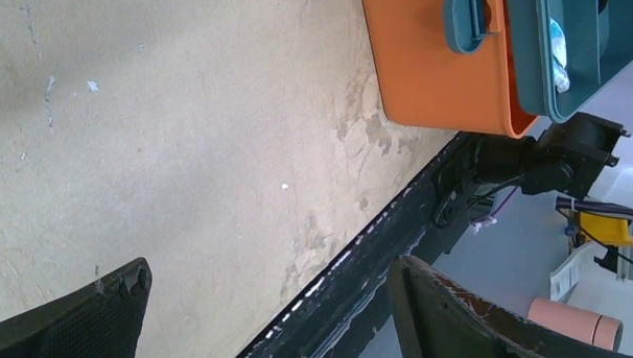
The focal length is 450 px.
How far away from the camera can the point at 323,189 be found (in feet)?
1.314

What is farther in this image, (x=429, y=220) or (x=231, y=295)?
(x=429, y=220)

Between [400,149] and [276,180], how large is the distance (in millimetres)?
172

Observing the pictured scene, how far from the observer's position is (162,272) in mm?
298

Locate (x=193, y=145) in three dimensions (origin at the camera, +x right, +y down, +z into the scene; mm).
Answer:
(-83, -23, 302)

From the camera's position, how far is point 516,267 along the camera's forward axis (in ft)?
2.443

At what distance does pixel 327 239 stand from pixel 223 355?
136mm

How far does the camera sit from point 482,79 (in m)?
0.352

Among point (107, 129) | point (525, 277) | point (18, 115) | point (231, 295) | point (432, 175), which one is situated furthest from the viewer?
point (525, 277)

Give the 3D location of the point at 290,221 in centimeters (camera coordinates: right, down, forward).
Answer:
(-2.2, 3.6, 37.8)

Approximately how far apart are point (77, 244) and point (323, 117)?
0.710 feet

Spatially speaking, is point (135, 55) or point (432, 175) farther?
point (432, 175)

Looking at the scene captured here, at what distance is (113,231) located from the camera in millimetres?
270

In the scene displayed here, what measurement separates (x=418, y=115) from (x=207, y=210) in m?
0.213

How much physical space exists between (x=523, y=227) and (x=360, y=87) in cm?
47.3

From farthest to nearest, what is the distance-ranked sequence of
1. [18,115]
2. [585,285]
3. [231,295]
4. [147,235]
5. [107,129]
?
1. [585,285]
2. [231,295]
3. [147,235]
4. [107,129]
5. [18,115]

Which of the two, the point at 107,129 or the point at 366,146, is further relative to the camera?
the point at 366,146

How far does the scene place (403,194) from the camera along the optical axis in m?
0.489

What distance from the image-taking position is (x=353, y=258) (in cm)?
44.2

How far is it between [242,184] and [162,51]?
0.110m

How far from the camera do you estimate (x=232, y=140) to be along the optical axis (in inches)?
12.77

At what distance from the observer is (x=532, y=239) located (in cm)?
77.8

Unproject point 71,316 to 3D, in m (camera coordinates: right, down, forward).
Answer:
(-0.052, 0.029, 0.093)
